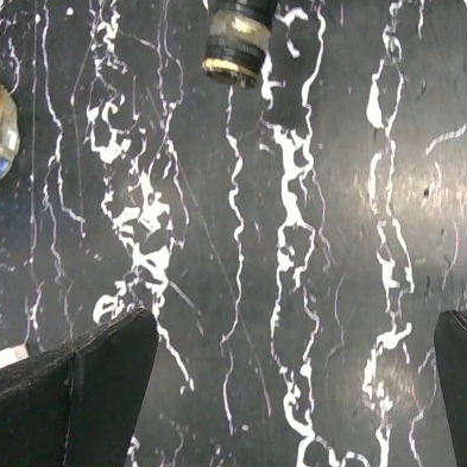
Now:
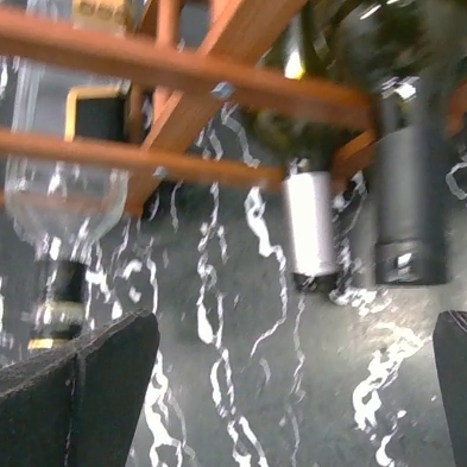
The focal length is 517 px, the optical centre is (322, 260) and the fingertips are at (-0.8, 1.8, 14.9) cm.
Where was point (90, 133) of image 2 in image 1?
out of view
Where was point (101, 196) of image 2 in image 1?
out of view
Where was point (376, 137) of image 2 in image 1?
out of view
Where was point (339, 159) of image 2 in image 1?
out of view
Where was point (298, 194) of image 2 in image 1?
out of view
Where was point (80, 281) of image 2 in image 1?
[278, 0]
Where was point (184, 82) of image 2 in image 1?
out of view
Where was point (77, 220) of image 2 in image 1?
out of view
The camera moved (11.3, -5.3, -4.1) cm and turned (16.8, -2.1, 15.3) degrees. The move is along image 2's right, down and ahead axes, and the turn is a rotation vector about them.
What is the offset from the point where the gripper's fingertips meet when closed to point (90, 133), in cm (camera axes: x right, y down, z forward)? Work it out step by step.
In image 1: out of view, so can't triangulate
Depth by eye ≈ 30.8 cm
Right of the camera = (x − centre x) × depth ÷ focal length = (90 − 322) × 30.8 ÷ 517 = -13.8 cm
Down from the camera = (y − centre y) × depth ÷ focal length = (133 − 260) × 30.8 ÷ 517 = -7.6 cm
From the fingertips = (right, down, depth) − fingertips = (-13.8, -7.6, 30.8) − (-0.8, 1.8, 14.9) = (-13.0, -9.4, 15.9) cm
Between the fingers? no
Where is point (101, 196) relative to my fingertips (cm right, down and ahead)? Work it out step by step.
In image 1: out of view, so can't triangulate
Depth by eye ≈ 31.1 cm
Right of the camera = (x − centre x) × depth ÷ focal length = (101 − 322) × 31.1 ÷ 517 = -13.3 cm
Down from the camera = (y − centre y) × depth ÷ focal length = (196 − 260) × 31.1 ÷ 517 = -3.8 cm
From the fingertips = (right, down, depth) − fingertips = (-13.3, -3.8, 31.1) − (-0.8, 1.8, 14.9) = (-12.5, -5.6, 16.2) cm
Between the fingers? no
